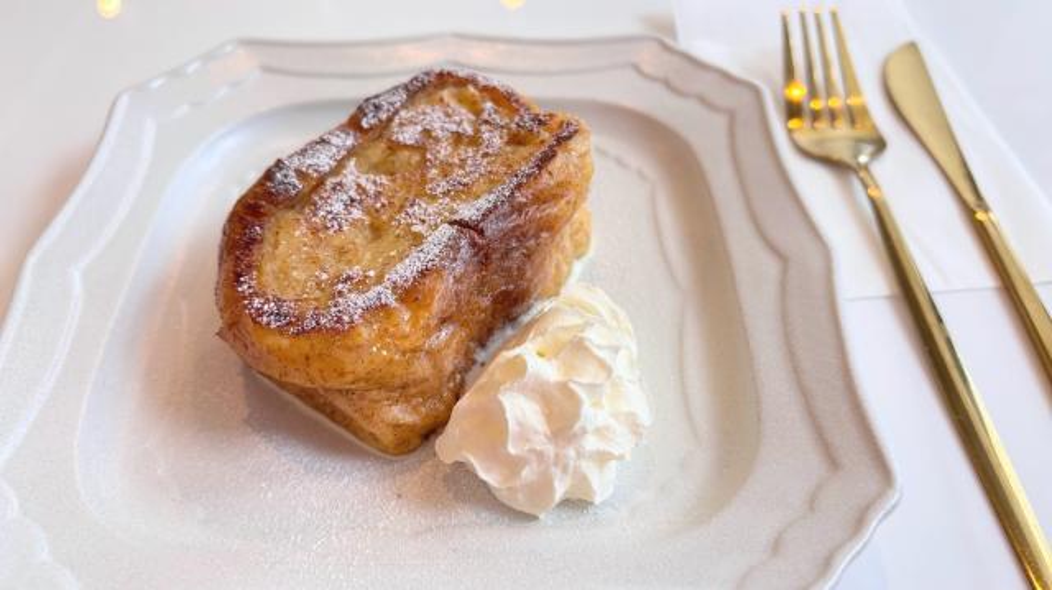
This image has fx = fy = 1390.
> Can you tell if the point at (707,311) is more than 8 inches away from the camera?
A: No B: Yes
B
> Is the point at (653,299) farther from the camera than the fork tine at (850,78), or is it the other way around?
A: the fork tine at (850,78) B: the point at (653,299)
A
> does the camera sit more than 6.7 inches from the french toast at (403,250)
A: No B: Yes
B
